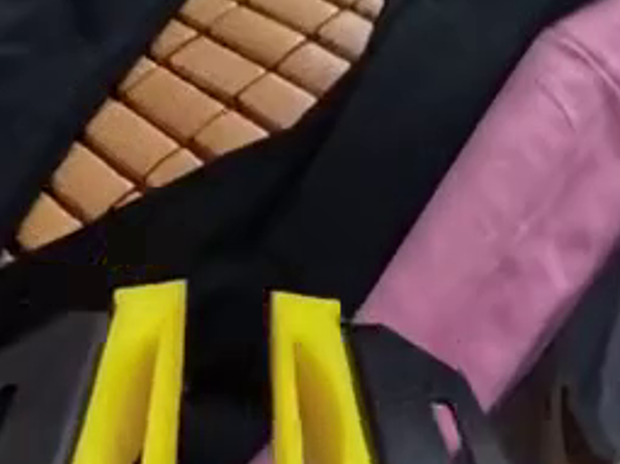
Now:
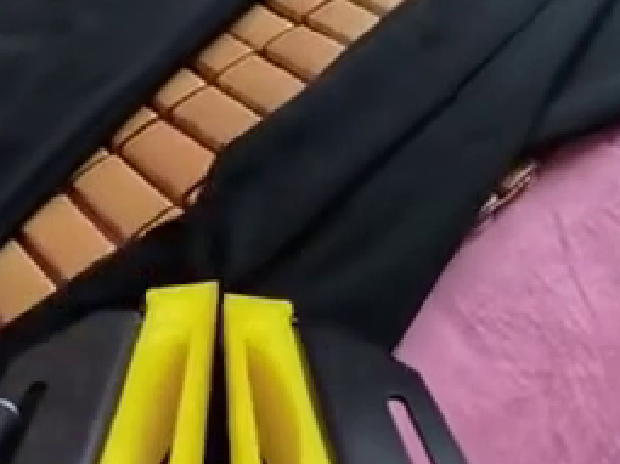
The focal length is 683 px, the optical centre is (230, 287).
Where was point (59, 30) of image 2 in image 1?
out of view
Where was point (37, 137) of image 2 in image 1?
[39, 22]
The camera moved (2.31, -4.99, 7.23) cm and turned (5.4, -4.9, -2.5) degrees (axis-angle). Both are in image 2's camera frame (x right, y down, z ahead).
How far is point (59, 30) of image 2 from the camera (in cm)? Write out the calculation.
In image 1: out of view, so can't triangulate
Estimated depth ≈ 38.3 cm
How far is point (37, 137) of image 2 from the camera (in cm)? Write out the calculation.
In image 1: (39, 22)
Lens distortion: too large to triangulate
Estimated depth ≈ 33.4 cm
